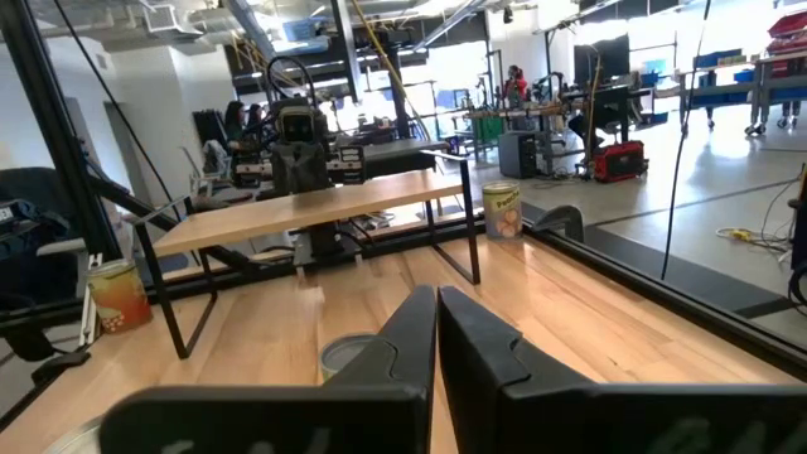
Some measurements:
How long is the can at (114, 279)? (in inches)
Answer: 4.1 inches
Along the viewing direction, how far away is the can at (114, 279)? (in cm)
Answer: 60.0 centimeters
